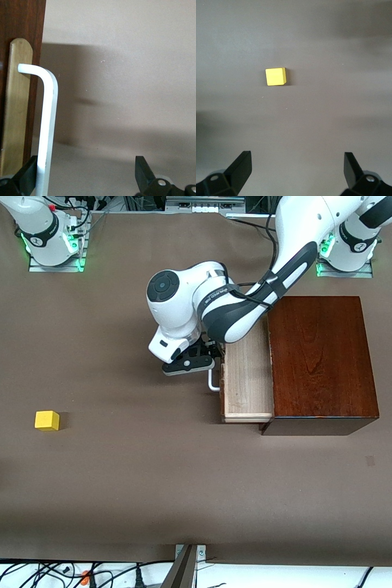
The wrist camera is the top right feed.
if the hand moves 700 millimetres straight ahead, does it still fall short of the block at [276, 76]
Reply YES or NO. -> NO
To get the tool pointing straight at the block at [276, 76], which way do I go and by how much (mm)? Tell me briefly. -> Approximately 83 millimetres to the left and 88 millimetres up.
